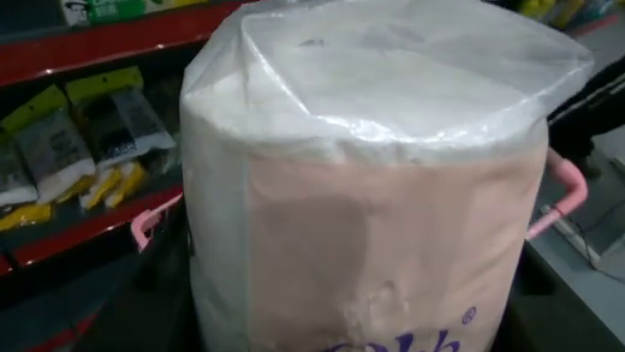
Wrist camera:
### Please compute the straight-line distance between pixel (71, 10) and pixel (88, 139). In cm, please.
36.8

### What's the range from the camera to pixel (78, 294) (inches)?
42.2

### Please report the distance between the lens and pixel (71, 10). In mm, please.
481

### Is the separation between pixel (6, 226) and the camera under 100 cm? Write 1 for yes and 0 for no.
1

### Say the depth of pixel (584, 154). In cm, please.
182.8

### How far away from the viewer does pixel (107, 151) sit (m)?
0.770

